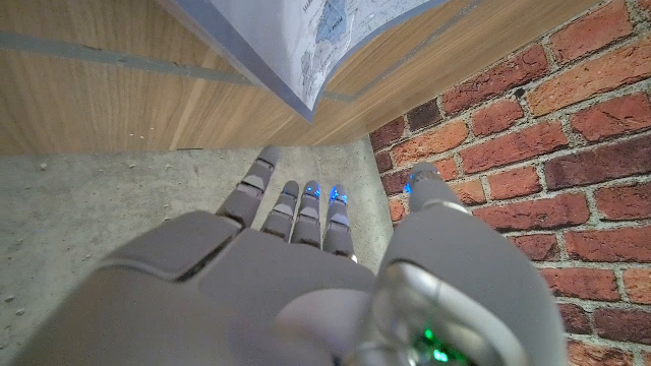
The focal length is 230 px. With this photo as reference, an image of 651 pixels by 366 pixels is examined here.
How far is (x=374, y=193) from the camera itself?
2.454 feet

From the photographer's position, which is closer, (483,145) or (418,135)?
(483,145)

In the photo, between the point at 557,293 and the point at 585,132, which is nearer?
the point at 585,132

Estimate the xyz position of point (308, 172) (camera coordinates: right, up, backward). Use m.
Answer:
(-0.058, 0.048, -0.626)

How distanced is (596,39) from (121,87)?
2.267ft

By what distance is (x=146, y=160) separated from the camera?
1.220ft

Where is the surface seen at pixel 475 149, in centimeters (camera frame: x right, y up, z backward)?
(33.9, 8.9, -52.6)

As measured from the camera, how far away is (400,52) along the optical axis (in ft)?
1.073

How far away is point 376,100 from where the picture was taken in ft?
1.541

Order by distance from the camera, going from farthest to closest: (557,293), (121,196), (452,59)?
(557,293)
(452,59)
(121,196)

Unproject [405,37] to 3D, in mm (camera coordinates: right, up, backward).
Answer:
(100, 187, -298)

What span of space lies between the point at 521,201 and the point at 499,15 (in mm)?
342

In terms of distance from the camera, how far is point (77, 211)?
1.011ft

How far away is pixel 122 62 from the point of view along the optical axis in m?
0.204

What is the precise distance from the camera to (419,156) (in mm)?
614

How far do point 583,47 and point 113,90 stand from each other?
0.692 meters

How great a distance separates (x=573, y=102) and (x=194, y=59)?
60.7cm

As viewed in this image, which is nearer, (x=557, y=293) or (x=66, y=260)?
(x=66, y=260)

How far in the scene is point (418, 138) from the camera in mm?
610

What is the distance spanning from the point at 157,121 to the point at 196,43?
152mm

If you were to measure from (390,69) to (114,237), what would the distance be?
479mm

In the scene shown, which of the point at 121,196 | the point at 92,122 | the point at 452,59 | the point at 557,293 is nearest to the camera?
the point at 92,122

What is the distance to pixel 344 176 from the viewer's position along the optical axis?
2.363 ft
